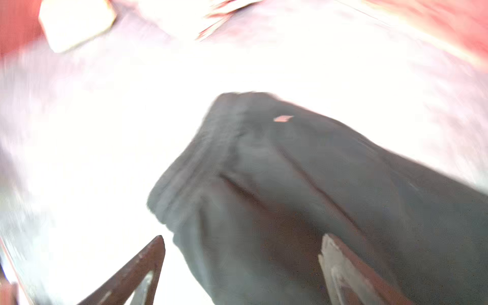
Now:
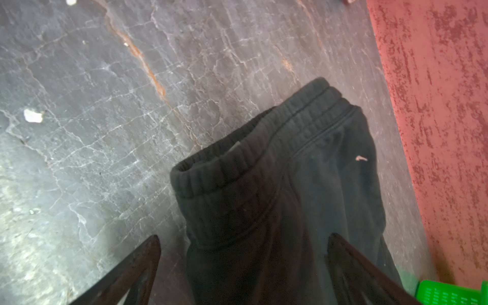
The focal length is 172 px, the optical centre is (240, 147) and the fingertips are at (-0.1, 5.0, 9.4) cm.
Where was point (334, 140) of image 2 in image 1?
[246, 125]
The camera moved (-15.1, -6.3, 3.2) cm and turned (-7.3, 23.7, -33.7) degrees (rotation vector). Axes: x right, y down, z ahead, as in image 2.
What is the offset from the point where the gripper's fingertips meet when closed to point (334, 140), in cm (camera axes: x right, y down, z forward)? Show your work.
Same point in image 1: (246, 125)
Lens distortion: small
With the camera's turn undone = (246, 125) rotated by (7.3, -23.7, 33.7) degrees = (195, 87)
Disparity in x = 195 - 334 = -139 px
Pixels from centre = 195 - 240 = -45 px
Depth = (focal length * move right - pixels from centre * move ahead) / disparity = (172 * (-15.1) - (-45) * 3.2) / (-139) = (-2597.2 - (-144)) / (-139) = -2453.2 / (-139) = 17.6 cm
Right of the camera = (x - centre x) * depth / focal length = (334 - 240) * 17.6 / 172 = 9.6 cm
Down from the camera = (y - centre y) * depth / focal length = (140 - 147) * 17.6 / 172 = -0.7 cm
From the fingertips = (right, down, depth) - fingertips = (9.6, -0.7, 17.6) - (-0.1, 5.0, 9.4) = (9.7, -5.7, 8.2) cm
If I closed now, would that point be between the fingertips? no
